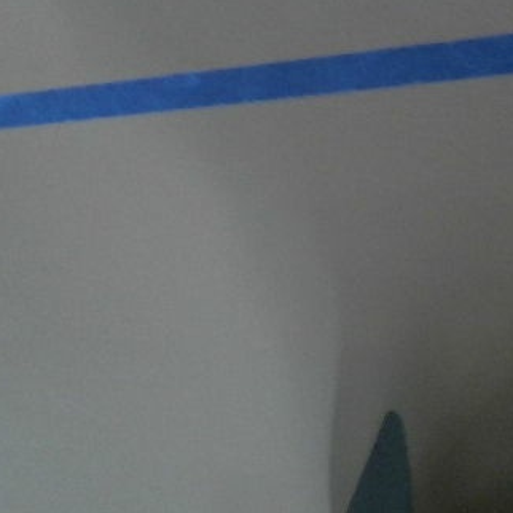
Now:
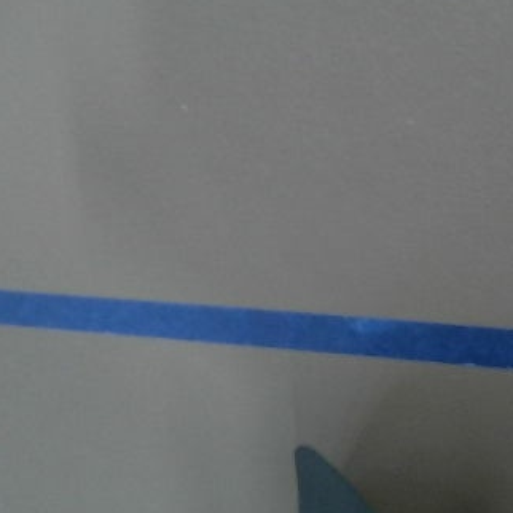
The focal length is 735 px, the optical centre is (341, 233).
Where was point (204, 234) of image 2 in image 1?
out of view
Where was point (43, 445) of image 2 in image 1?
out of view
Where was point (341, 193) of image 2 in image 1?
out of view
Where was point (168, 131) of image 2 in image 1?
out of view
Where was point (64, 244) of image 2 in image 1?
out of view
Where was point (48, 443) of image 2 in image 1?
out of view
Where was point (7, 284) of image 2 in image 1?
out of view
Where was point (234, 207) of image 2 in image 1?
out of view
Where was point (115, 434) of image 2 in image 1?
out of view
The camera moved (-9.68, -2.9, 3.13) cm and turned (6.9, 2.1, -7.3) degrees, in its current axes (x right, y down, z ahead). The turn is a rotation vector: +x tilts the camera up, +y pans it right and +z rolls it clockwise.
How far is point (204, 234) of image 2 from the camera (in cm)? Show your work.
Same point in image 1: out of view, so can't triangulate
Depth by eye ≈ 18.3 cm
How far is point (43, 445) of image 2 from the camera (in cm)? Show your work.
Same point in image 1: out of view, so can't triangulate
Depth by eye ≈ 21.1 cm
